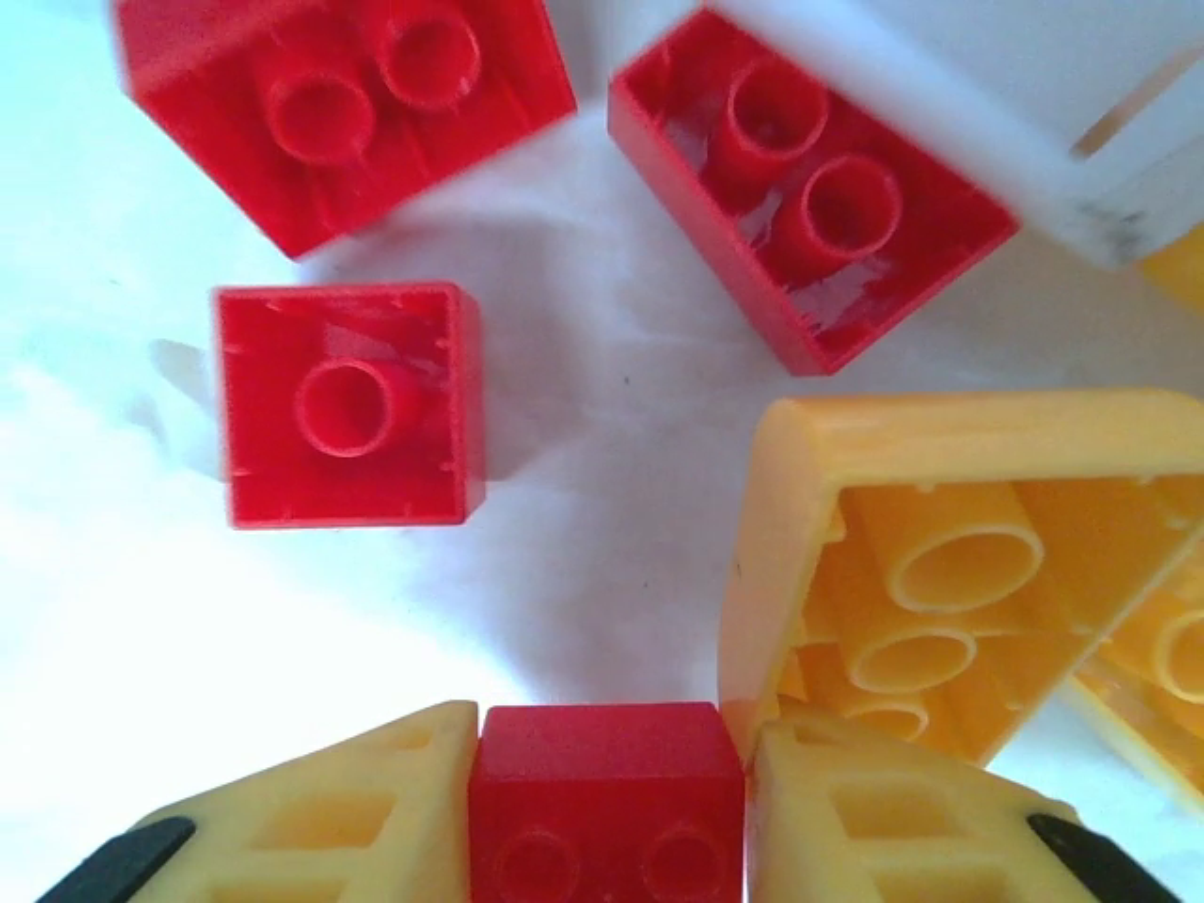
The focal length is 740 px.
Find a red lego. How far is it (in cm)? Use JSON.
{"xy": [324, 111], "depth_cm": 9.5}
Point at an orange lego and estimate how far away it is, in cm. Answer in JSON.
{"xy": [943, 550], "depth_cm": 6.8}
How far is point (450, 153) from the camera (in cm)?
10.5
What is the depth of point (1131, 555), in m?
0.065
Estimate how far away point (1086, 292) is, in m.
0.119
